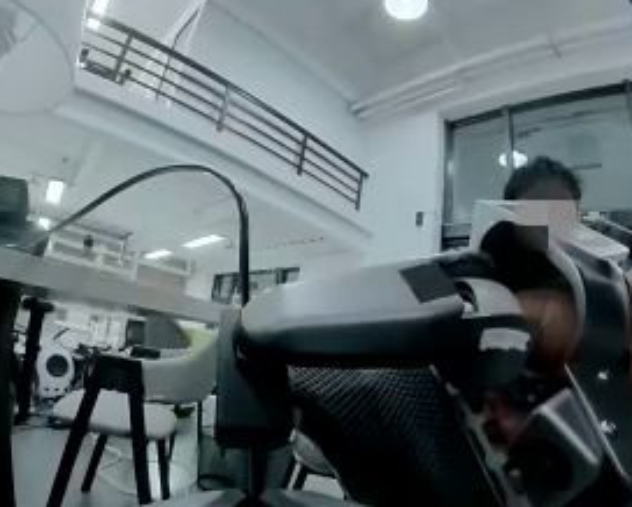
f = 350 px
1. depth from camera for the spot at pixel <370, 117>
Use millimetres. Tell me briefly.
The spot at pixel <370, 117> lies at roughly 5752 mm from the camera.
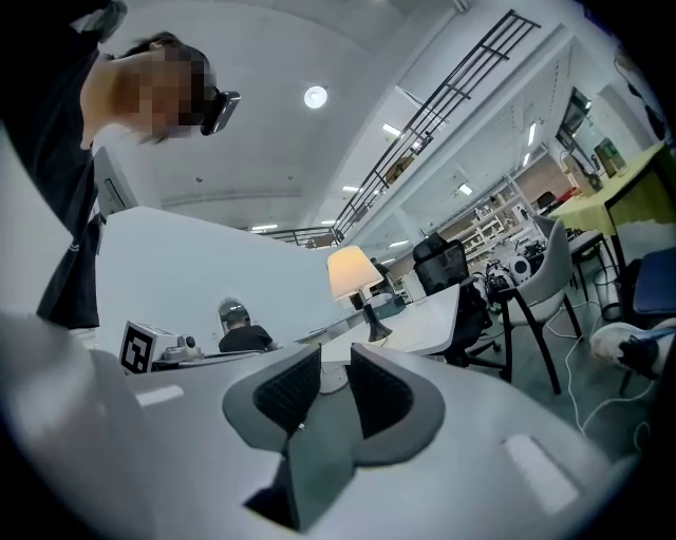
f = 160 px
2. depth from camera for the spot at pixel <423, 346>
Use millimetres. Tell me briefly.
The spot at pixel <423, 346> lies at roughly 300 mm from the camera.
